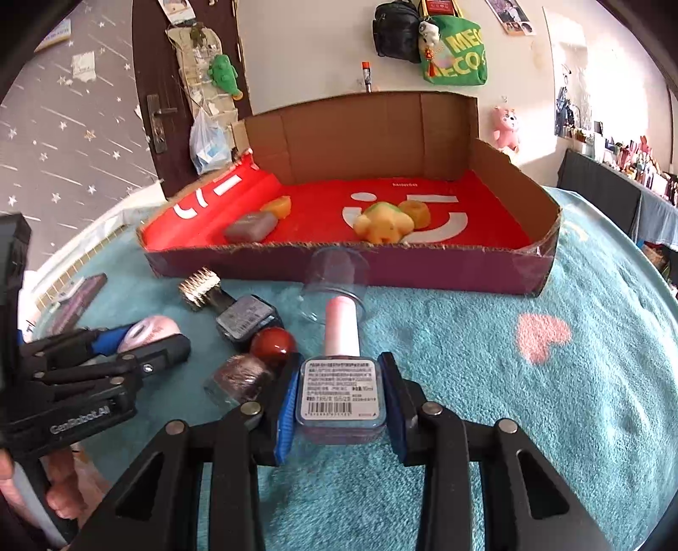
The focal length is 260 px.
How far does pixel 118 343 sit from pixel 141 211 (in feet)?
2.500

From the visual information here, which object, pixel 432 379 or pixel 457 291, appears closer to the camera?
pixel 432 379

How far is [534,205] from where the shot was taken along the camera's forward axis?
141 millimetres

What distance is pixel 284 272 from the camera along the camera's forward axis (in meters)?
0.189

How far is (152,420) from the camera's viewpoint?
115mm

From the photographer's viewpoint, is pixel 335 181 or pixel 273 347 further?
pixel 335 181

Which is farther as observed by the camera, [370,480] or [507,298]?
[507,298]

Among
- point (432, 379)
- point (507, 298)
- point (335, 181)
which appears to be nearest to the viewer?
point (432, 379)

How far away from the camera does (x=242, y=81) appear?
3.428ft

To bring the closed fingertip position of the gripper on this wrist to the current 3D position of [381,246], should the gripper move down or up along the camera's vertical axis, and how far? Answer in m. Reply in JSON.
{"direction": "up", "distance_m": 0.064}

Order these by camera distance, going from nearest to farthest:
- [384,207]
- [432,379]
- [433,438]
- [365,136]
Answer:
1. [433,438]
2. [432,379]
3. [384,207]
4. [365,136]

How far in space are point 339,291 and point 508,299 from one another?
12.2cm

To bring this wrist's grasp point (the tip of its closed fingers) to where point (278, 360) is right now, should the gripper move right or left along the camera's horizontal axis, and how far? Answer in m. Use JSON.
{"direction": "left", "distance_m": 0.032}

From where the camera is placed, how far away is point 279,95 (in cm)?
112.9

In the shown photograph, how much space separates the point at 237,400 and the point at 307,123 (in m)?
0.385

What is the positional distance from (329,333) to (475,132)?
335mm

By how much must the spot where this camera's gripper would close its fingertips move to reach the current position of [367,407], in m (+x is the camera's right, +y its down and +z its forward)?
(0.009, 0.005, -0.040)

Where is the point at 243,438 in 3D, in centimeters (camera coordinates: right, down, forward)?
(-2.7, 4.1, 6.2)

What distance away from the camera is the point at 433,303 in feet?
0.544

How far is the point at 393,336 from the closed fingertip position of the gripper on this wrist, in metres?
0.039

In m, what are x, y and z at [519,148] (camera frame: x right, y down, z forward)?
(0.977, -0.795, 0.995)

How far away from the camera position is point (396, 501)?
80mm

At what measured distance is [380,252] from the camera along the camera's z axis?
0.151 m

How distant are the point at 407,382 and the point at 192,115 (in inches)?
50.35

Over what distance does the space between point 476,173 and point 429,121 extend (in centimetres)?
9.9

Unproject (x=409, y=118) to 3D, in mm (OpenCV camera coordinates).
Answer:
(99, -249, 296)

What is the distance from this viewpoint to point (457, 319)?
152mm
